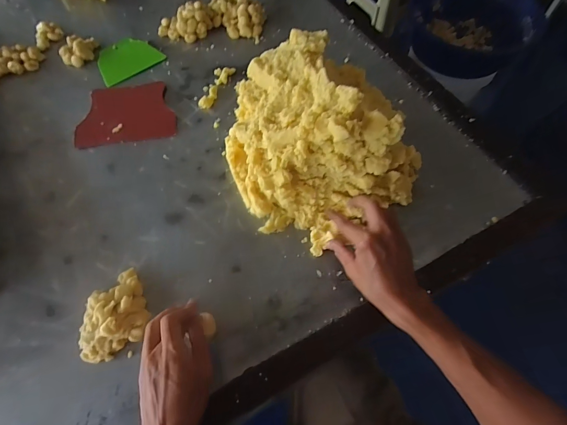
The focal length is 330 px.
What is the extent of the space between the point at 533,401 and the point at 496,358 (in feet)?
0.14

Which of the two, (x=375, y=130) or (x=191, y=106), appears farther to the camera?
(x=191, y=106)

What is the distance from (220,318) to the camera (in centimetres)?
43.4

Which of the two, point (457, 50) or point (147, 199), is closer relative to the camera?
point (147, 199)

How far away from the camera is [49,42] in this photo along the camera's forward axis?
2.294 ft

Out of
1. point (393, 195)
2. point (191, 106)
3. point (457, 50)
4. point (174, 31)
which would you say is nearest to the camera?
point (393, 195)

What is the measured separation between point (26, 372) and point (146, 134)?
382 mm

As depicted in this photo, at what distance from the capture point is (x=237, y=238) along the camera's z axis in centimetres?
49.2

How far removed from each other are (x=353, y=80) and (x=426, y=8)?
3.235ft

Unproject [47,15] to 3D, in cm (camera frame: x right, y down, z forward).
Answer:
(-52.9, -44.2, 75.6)

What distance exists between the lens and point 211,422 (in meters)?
0.38

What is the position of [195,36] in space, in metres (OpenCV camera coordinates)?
(-0.182, -0.366, 0.696)

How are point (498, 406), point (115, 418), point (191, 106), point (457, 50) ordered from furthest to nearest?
point (457, 50) > point (191, 106) > point (115, 418) > point (498, 406)

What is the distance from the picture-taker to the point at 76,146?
22.65 inches

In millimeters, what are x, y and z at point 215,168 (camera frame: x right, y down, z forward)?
(-112, -73, 552)

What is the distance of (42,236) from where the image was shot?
503mm

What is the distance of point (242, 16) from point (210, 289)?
56.3cm

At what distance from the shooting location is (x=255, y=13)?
69.2cm

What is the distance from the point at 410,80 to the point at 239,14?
376 millimetres

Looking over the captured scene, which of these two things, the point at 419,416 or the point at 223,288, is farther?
the point at 419,416

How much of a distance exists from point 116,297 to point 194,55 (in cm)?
49.6

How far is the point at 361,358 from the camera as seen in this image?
520mm

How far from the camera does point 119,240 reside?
49.7 centimetres
